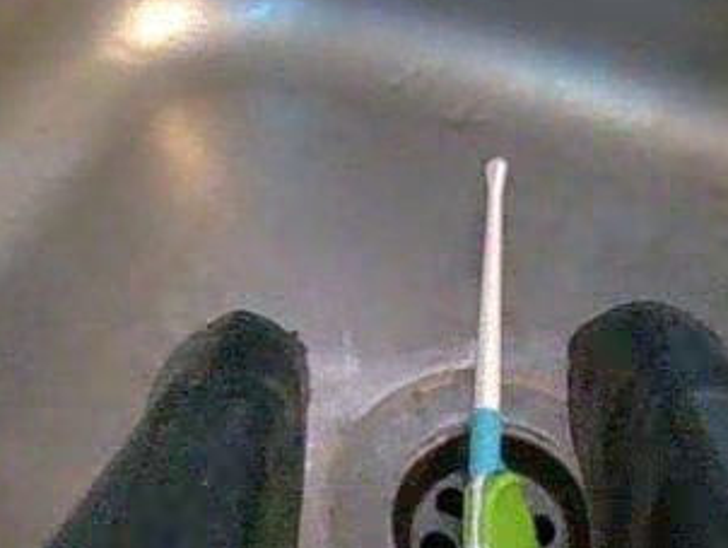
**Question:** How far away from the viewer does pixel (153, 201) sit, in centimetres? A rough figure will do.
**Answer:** It's about 29 cm away.

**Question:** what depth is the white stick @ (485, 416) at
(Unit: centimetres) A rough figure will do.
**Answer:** Its depth is about 26 cm.

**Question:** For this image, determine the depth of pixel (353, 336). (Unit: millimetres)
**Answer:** 264 mm, roughly.

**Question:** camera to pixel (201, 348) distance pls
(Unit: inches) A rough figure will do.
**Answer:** The camera is 3 in from pixel (201, 348).

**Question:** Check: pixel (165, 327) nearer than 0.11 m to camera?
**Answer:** no

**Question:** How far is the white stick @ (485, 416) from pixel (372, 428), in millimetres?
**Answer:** The distance is about 30 mm.

